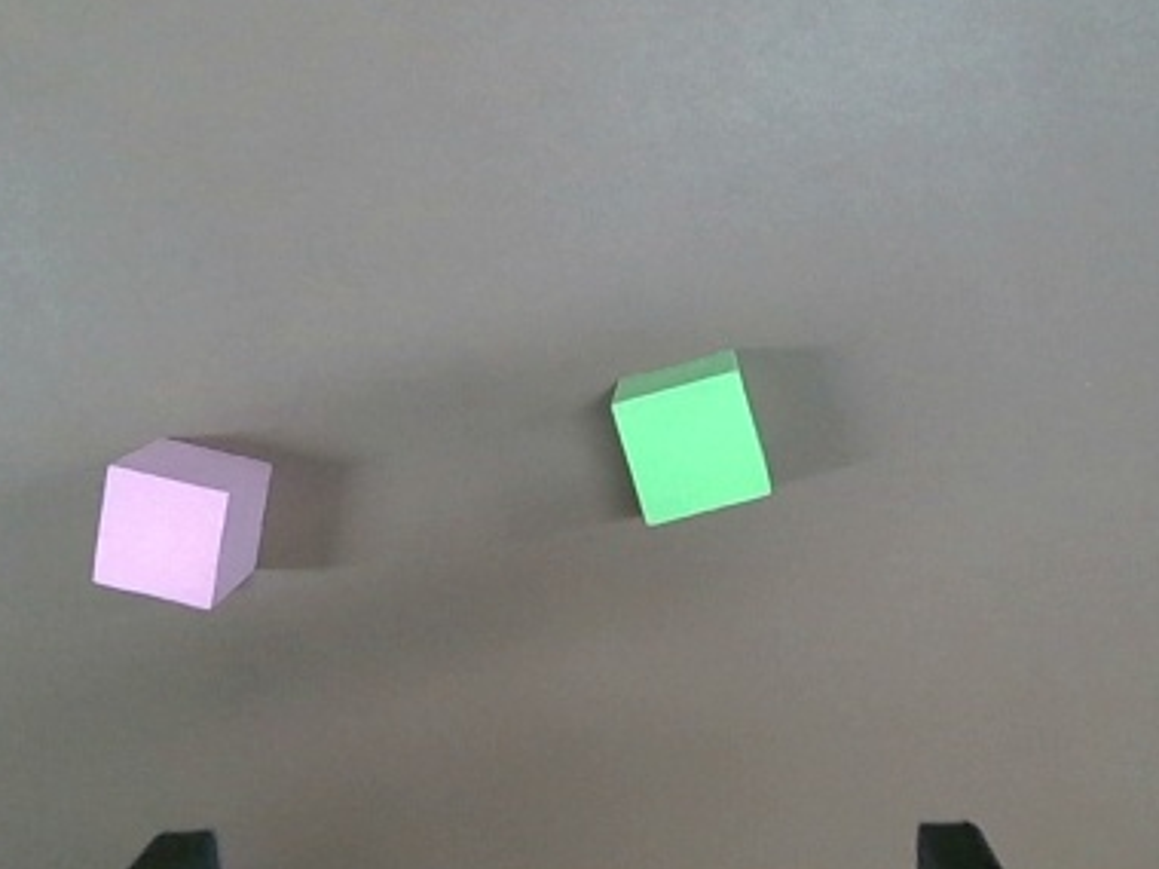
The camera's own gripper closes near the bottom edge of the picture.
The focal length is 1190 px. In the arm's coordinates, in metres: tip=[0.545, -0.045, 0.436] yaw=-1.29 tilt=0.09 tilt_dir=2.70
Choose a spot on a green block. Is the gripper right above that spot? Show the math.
Green block: at (689, 436)
Going straight down, the gripper lands at: (671, 388)
Offset right in the image: about 0.008 m
Offset up in the image: about -0.021 m
Image right, in the arm's axes = (cos(yaw), sin(yaw)) = (cos(-1.29), sin(-1.29)) = (0.277, -0.961)
Image up, in the arm's axes = (-sin(yaw), cos(yaw)) = (0.961, 0.277)
Move = offset right * image right + offset up * image up = 0.008 * (0.277, -0.961) + (-0.021) * (0.961, 0.277) = (-0.018, -0.014) m
Target = tip + move = (0.545, -0.045) + (-0.018, -0.014) = (0.527, -0.059) m
Length of the move = sqrt((-0.018)^2 + (-0.014)^2) = 0.023 m
Lined up (within 0.02 m)? 0.023 >= 0.02, so no
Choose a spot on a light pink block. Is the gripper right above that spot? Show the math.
Light pink block: at (178, 537)
Going straight down, the gripper lands at: (671, 388)
Offset right in the image: about -0.231 m
Offset up in the image: about -0.069 m
Image right, in the arm's axes = (cos(yaw), sin(yaw)) = (cos(-1.29), sin(-1.29)) = (0.277, -0.961)
Image up, in the arm's axes = (-sin(yaw), cos(yaw)) = (0.961, 0.277)
Move = offset right * image right + offset up * image up = -0.231 * (0.277, -0.961) + (-0.069) * (0.961, 0.277) = (-0.130, 0.203) m
Target = tip + move = (0.545, -0.045) + (-0.130, 0.203) = (0.415, 0.158) m
Length of the move = sqrt((-0.130)^2 + 0.203^2) = 0.241 m
Lined up (within 0.02 m)? 0.241 >= 0.02, so no
